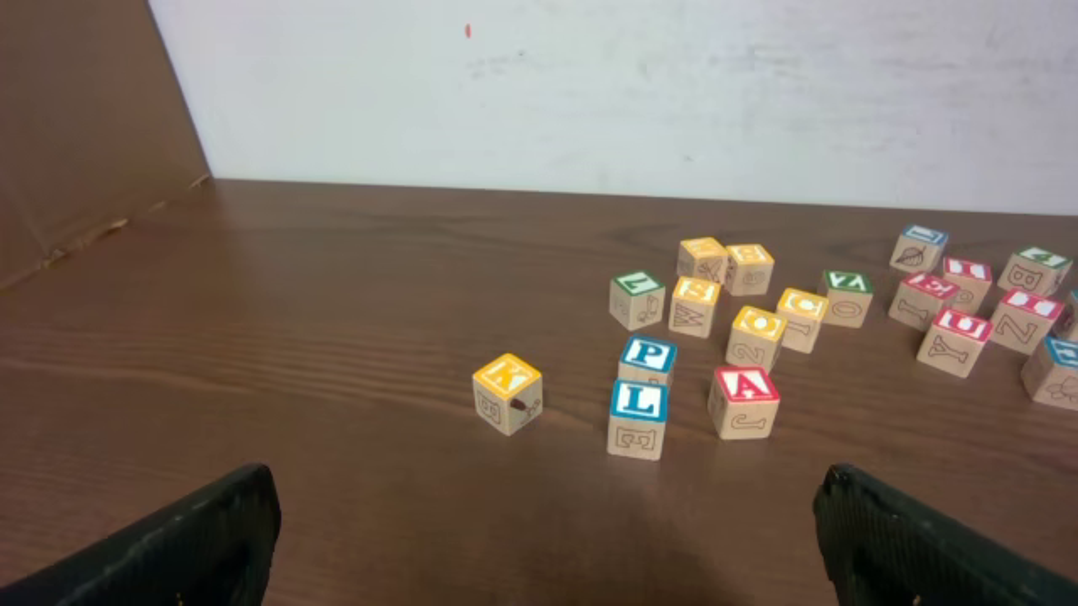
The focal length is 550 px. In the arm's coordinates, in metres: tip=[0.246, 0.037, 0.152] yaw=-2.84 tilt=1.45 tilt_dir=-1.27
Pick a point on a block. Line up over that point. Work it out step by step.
Block: pixel (507, 381)
Going straight down, the gripper lands: below the image
Offset right in the image: about -0.021 m
Offset up in the image: about 0.177 m
Image right, in the arm's axes = (cos(yaw), sin(yaw)) = (cos(-2.84), sin(-2.84)) = (-0.955, -0.297)
Image up, in the arm's axes = (-sin(yaw), cos(yaw)) = (0.297, -0.955)
Move = offset right * image right + offset up * image up = -0.021 * (-0.955, -0.297) + 0.177 * (0.297, -0.955) = (0.073, -0.163) m
Goal = tip + move = (0.246, 0.037) + (0.073, -0.163) = (0.319, -0.126) m
Distance to move = sqrt(0.073^2 + (-0.163)^2) = 0.179 m
Lined up before the move (within 0.02 m)? 0.179 >= 0.02, so no
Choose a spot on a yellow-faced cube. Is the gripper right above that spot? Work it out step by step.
Yellow-faced cube: pixel (753, 345)
Going straight down, the gripper lands: below the image
Offset right in the image: about 0.134 m
Offset up in the image: about 0.218 m
Image right, in the arm's axes = (cos(yaw), sin(yaw)) = (cos(-2.84), sin(-2.84)) = (-0.955, -0.297)
Image up, in the arm's axes = (-sin(yaw), cos(yaw)) = (0.297, -0.955)
Move = offset right * image right + offset up * image up = 0.134 * (-0.955, -0.297) + 0.218 * (0.297, -0.955) = (-0.063, -0.248) m
Goal = tip + move = (0.246, 0.037) + (-0.063, -0.248) = (0.183, -0.211) m
Distance to move = sqrt((-0.063)^2 + (-0.248)^2) = 0.256 m
Lined up (within 0.02 m)? 0.256 >= 0.02, so no
